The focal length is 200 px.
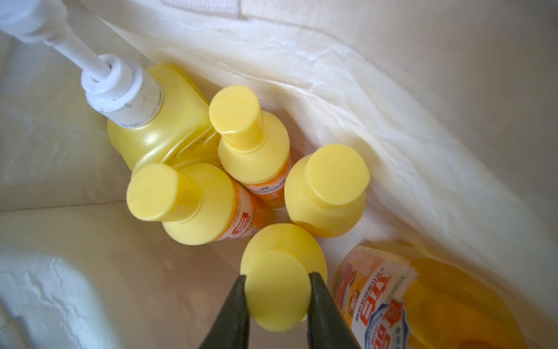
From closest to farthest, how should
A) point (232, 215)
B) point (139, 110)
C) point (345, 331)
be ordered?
1. point (345, 331)
2. point (139, 110)
3. point (232, 215)

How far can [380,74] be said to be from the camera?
60 millimetres

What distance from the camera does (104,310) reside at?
121mm

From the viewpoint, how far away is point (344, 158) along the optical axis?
8.8 cm

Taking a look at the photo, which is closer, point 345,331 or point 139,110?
point 345,331

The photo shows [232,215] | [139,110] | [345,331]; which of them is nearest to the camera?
[345,331]

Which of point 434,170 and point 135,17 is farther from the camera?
point 135,17

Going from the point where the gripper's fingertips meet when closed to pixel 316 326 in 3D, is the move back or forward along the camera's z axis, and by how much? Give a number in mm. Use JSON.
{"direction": "back", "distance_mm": 21}

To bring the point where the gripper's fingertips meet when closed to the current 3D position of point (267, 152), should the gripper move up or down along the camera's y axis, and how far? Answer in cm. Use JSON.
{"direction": "up", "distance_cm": 6.3}

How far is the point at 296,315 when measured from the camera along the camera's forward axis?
7.8 centimetres

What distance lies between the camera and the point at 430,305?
0.12 meters

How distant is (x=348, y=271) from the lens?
243mm

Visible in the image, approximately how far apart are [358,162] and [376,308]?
11.9 cm

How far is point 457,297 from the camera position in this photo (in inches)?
4.56

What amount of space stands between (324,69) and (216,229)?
109 mm

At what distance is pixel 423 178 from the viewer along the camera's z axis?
79 mm

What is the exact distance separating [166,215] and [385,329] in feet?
0.48

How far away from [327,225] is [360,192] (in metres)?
0.04

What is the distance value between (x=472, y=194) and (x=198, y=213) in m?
0.13

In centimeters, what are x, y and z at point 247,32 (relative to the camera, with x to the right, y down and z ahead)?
(-1.2, -5.3, 7.9)

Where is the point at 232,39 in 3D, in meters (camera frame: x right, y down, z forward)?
(-0.020, -0.056, 0.087)

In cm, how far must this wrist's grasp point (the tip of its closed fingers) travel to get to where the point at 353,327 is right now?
11.9

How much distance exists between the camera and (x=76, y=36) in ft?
0.28

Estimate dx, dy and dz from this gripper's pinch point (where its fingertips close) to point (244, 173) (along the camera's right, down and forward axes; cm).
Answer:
(-2.3, -5.0, 3.9)

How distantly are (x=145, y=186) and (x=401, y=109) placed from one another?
115 mm

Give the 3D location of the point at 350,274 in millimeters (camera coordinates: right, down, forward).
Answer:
(86, 111, 231)

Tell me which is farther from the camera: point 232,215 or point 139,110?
point 232,215
